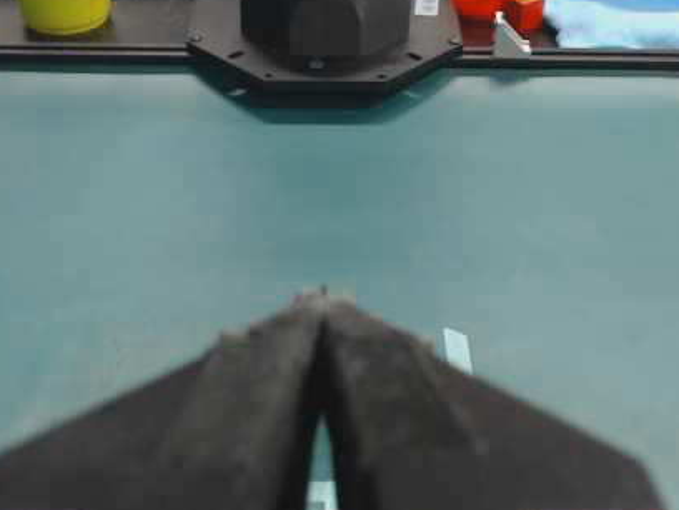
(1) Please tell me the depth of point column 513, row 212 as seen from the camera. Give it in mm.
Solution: 708
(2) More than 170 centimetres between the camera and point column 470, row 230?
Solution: no
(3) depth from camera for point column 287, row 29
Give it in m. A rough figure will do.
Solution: 0.86
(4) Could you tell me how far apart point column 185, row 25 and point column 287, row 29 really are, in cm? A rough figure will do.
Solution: 16
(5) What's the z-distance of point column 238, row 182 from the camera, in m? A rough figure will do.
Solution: 0.73
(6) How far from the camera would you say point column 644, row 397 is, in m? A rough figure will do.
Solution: 0.54
